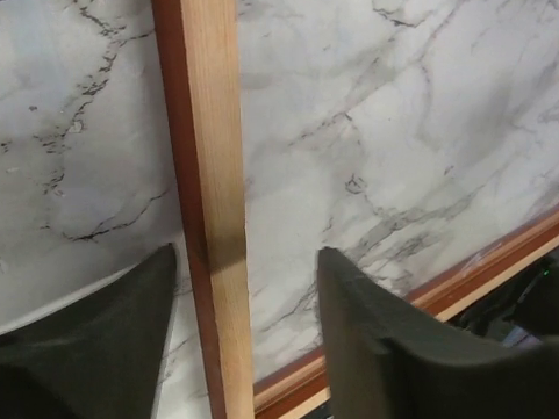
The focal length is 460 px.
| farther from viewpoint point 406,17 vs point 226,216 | point 406,17 |
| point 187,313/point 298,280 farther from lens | point 298,280 |
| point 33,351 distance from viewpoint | 6.7 centimeters |
